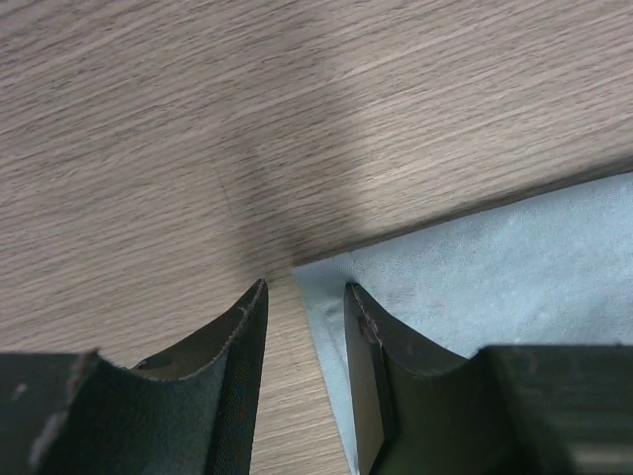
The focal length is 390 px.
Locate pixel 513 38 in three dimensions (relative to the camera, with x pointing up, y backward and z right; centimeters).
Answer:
(6.4, -12.3, 6.3)

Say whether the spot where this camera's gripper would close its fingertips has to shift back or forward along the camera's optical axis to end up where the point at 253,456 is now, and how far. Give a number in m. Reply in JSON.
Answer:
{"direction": "forward", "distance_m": 0.039}

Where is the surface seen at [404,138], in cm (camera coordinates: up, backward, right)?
(3.5, -13.4, 3.0)

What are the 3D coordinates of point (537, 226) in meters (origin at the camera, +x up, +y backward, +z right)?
(0.005, -0.145, 0.083)

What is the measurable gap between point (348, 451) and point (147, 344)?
0.108 meters

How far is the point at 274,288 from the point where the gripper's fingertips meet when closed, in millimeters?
15

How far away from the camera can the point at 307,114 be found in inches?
5.13

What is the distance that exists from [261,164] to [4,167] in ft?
0.298

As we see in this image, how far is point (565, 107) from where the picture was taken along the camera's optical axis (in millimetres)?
131

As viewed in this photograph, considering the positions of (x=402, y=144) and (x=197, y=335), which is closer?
(x=197, y=335)

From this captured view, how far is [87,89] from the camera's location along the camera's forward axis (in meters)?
0.126

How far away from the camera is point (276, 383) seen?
172 mm

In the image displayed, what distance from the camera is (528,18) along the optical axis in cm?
12.1

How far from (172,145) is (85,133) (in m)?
0.030

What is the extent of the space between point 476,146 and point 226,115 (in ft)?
0.284

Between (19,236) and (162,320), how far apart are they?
0.202ft

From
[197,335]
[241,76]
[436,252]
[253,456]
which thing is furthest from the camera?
[253,456]

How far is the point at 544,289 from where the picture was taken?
6.04 inches

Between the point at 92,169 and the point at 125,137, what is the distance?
1.8 cm

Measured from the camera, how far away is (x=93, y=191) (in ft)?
0.456

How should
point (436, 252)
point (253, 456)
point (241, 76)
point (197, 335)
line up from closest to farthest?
point (197, 335) < point (241, 76) < point (436, 252) < point (253, 456)

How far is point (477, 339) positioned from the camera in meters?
0.162

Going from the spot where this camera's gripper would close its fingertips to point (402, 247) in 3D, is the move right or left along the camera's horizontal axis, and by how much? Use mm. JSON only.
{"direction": "right", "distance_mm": 36}

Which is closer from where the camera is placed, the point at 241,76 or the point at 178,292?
the point at 241,76

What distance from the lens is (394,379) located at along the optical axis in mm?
61

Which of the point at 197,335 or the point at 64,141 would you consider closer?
the point at 197,335

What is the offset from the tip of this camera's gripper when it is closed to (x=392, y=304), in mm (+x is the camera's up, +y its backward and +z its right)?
(-8, -7, 33)
